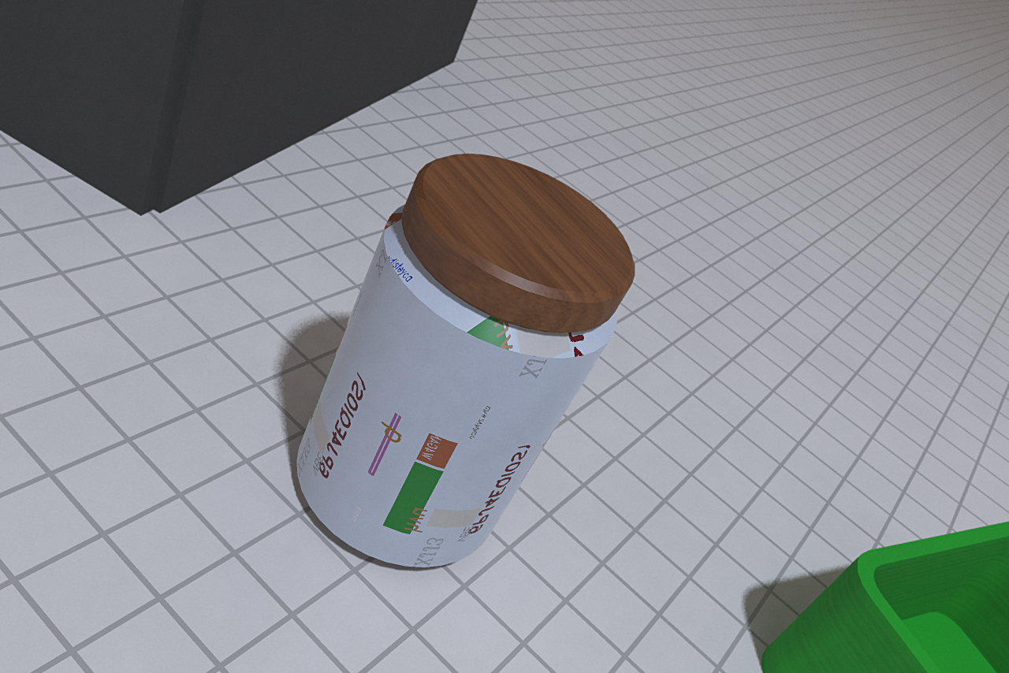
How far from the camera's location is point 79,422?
0.304 metres

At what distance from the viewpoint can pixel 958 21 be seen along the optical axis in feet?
6.941

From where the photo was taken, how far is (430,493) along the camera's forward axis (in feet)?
0.929

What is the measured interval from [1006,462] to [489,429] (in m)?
0.416

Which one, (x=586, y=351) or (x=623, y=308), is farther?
(x=623, y=308)

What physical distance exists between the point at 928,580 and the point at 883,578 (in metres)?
0.043

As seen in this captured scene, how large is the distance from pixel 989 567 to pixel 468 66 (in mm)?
484

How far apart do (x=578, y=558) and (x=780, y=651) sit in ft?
0.264

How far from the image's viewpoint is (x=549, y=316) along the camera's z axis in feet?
0.809

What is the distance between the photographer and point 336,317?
0.399 meters

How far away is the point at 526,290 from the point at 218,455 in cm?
14.1

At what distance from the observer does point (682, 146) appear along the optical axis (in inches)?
29.09

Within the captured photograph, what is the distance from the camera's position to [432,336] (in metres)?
0.252

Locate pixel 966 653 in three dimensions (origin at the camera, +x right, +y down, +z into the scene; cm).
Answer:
(19.9, 13.7, 39.2)

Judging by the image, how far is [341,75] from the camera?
1.654ft

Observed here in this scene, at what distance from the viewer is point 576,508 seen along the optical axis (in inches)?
14.49

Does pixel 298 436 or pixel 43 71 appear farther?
pixel 43 71

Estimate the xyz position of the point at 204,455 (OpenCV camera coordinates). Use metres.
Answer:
(-0.104, 0.041, 0.314)

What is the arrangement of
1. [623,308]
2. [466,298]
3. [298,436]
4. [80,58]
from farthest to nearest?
[623,308] → [80,58] → [298,436] → [466,298]

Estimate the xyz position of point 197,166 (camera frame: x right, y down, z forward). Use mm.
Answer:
(-139, -77, 413)

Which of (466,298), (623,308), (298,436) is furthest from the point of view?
(623,308)

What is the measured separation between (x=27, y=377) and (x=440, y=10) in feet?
1.248
